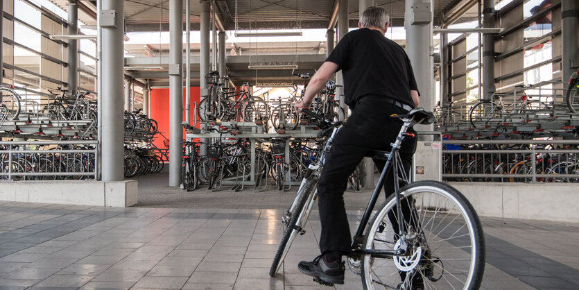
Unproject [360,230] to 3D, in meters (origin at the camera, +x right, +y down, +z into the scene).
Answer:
(0.41, 0.49, 2.17)

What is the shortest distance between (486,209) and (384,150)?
14.9 ft

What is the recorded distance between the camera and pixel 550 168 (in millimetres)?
7148

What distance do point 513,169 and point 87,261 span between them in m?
6.90

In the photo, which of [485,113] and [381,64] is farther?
[485,113]

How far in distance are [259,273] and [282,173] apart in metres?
6.75

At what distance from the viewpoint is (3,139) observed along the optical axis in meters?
13.5

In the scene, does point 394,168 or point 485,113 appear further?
point 485,113

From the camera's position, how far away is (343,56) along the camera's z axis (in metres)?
2.28

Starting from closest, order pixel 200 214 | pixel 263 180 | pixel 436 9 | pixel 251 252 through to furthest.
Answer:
pixel 251 252 → pixel 200 214 → pixel 263 180 → pixel 436 9

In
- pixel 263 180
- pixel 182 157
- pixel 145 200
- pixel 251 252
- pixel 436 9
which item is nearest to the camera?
pixel 251 252

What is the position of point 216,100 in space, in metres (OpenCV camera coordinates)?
(-2.19, -1.35, 11.32)

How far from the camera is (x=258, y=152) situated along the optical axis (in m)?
10.5

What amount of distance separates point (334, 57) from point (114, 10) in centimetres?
531

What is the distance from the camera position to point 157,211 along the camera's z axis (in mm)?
5785

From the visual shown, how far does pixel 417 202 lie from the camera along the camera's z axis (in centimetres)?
196

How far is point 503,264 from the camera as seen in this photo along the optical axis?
128 inches

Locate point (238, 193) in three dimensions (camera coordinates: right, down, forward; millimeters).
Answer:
(-1219, 1161, 9047)

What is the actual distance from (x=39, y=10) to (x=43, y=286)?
18.7 meters

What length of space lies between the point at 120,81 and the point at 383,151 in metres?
5.57

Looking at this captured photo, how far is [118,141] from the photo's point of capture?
632 centimetres

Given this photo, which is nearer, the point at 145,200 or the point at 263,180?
the point at 145,200

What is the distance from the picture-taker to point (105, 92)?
628 centimetres
